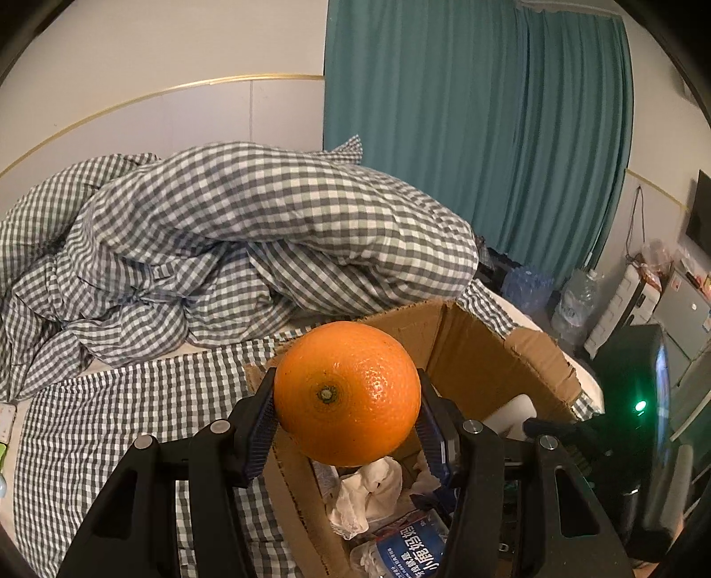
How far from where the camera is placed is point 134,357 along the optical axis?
1.275 feet

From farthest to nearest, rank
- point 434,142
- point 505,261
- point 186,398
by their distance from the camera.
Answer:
1. point 505,261
2. point 434,142
3. point 186,398

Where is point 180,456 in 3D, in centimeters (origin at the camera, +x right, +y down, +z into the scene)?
(-5.0, 4.6, 6.3)

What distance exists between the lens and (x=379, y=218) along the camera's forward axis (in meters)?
0.30

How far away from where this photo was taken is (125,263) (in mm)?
319

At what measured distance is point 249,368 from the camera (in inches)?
9.57

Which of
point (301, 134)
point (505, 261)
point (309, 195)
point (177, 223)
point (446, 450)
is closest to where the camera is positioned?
point (446, 450)

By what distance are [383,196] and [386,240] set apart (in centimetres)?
6.9

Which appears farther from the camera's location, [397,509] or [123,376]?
[123,376]

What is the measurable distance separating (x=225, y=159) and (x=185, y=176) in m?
0.06

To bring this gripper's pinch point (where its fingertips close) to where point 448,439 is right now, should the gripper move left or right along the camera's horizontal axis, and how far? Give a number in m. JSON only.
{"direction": "right", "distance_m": 0.031}

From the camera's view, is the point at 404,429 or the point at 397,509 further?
the point at 397,509

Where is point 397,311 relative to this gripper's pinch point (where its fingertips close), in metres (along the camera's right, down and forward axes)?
(0.057, -0.028, 0.170)

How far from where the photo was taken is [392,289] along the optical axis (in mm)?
331

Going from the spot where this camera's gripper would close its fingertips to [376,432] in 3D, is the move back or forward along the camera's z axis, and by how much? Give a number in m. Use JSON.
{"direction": "back", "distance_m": 0.052}

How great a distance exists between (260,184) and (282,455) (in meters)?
0.28

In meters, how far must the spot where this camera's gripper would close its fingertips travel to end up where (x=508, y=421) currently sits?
0.18

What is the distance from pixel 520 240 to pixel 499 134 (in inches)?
35.52

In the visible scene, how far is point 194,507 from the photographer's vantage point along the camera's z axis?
1.71 inches

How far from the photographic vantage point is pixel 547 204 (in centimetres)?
157.8

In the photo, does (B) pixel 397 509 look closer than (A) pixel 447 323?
Yes

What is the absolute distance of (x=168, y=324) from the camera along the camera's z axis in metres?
0.41

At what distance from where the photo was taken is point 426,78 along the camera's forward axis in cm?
112.6

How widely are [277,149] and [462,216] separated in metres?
1.94

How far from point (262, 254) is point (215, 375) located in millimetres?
210

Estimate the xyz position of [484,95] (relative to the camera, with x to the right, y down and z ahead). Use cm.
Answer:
(95.0, -142.5, 128.1)

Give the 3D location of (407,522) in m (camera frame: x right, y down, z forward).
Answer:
(0.054, 0.189, 0.179)
